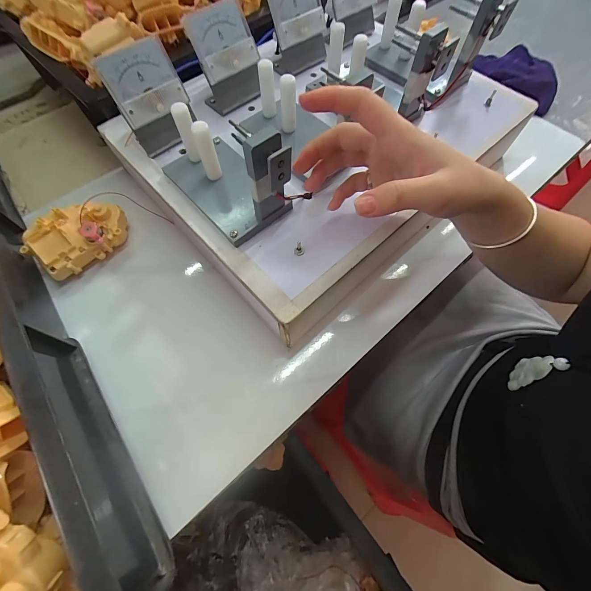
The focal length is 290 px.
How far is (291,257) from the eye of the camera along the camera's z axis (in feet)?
0.850

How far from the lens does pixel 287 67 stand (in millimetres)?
359

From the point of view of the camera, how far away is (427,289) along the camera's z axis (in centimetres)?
32.4

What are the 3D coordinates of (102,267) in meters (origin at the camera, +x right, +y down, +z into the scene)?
(-0.222, -0.033, 0.336)

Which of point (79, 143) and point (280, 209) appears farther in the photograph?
point (79, 143)

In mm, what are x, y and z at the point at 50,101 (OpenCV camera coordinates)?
(-396, -314, 472)

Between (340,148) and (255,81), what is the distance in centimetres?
17.3

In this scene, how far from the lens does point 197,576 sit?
440 millimetres

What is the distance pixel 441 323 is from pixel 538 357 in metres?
0.208

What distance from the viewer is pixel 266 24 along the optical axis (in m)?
0.395

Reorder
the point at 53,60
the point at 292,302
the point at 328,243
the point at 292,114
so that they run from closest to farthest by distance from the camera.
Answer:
the point at 292,302 < the point at 328,243 < the point at 292,114 < the point at 53,60

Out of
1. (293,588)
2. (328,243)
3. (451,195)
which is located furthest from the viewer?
(293,588)

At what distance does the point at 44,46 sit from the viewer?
13.41 inches

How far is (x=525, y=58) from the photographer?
46.4 centimetres

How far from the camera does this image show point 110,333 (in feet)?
0.978

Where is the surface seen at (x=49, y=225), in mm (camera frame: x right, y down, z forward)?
(-266, -76, 316)

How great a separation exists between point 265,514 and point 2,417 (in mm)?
414

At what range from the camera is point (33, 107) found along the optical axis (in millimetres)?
462

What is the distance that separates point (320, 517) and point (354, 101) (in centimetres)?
56.7

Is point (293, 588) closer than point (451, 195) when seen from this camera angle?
No

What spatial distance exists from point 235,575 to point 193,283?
444 millimetres

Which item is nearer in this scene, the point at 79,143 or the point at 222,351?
the point at 222,351

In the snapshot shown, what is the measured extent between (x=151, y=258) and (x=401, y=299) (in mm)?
287
